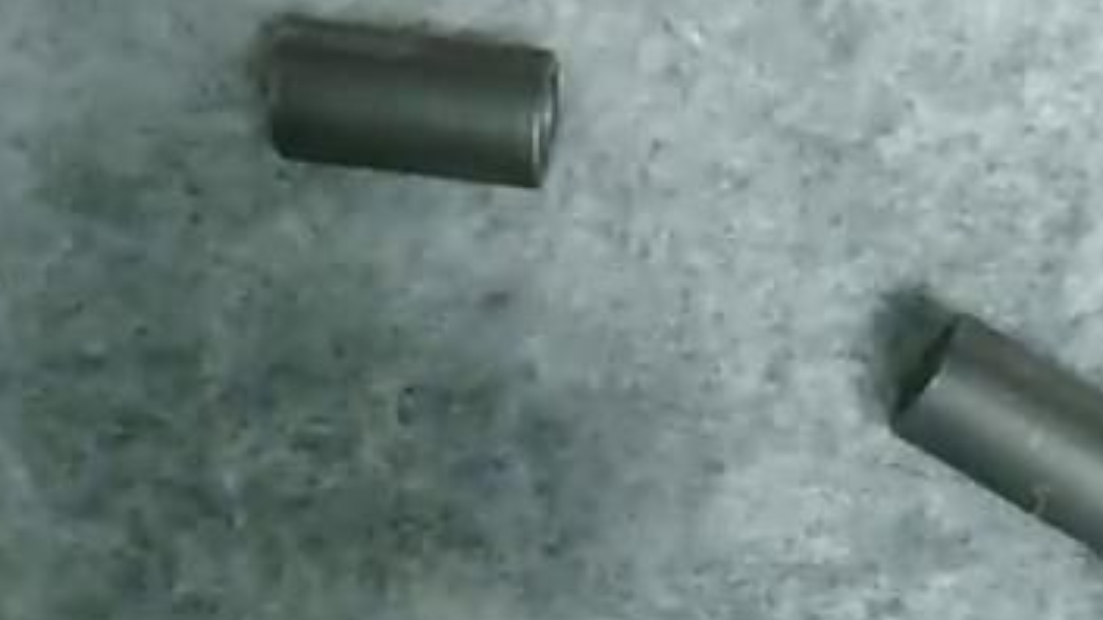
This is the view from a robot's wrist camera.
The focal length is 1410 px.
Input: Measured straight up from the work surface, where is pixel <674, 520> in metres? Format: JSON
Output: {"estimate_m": 0.000}
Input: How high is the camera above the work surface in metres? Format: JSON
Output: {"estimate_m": 0.178}
